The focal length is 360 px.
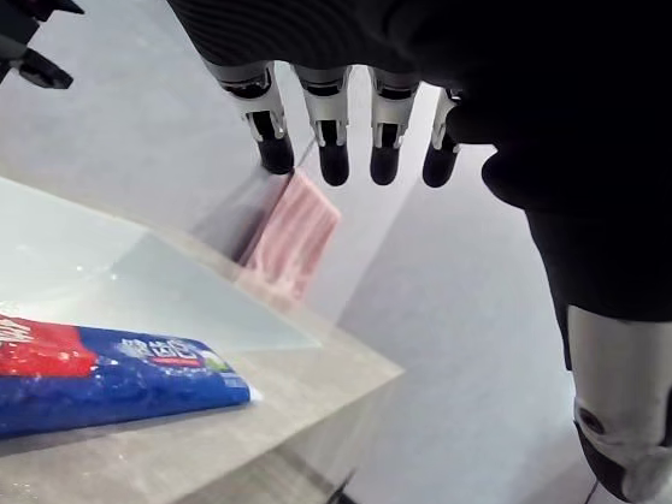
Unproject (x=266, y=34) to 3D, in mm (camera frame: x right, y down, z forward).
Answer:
(-15, -49, 82)

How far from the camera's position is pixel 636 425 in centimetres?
9.5

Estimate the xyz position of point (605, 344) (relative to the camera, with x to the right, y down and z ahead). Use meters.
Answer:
(0.066, 0.023, 0.085)

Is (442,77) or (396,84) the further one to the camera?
(396,84)

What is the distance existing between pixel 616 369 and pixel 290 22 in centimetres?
11.2

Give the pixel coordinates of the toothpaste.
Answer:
[94, 375]

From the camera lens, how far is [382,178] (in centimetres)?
19.6

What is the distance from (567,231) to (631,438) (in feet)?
0.246

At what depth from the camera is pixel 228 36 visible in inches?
3.37

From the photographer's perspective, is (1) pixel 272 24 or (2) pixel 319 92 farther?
(2) pixel 319 92

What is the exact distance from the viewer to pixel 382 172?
0.192 m

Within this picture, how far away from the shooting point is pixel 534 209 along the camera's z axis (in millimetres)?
72

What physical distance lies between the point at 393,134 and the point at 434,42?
0.357 ft

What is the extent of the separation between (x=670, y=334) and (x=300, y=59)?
10.6 cm

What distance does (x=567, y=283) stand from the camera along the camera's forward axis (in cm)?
8.1

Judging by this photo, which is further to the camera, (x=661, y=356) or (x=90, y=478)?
(x=90, y=478)

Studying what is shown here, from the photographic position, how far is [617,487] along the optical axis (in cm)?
12.0

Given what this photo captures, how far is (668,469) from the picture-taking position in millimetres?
102
